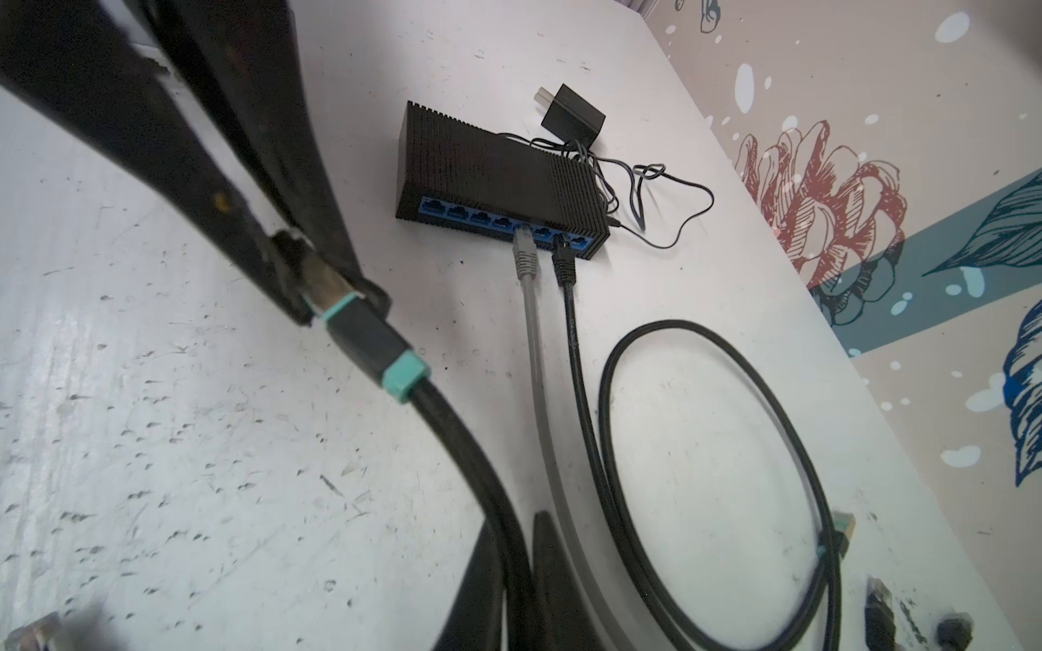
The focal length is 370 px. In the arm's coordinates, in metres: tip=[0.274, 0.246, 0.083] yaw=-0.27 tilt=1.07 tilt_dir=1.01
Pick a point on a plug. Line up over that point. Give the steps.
Plug: at (573, 120)
Spot straight below the gripper: (431, 536)
Error right in the image ≈ 0.085 m
Error up in the image ≈ 0.296 m
Image right, in the arm's axes = (cos(yaw), sin(yaw)) = (cos(-0.27), sin(-0.27)) = (0.964, -0.267)
Image up, in the arm's axes = (-sin(yaw), cos(yaw)) = (0.267, 0.964)
Move = error right × image right + error up × image up = 0.085 × (0.964, -0.267) + 0.296 × (0.267, 0.964) = (0.161, 0.263) m
Goal = tip + move = (0.274, 0.246) + (0.161, 0.263) = (0.435, 0.509) m
Length of the move = √(0.161² + 0.263²) = 0.308 m
Lined up before the move (within 0.02 m)? 0.308 ≥ 0.02, so no
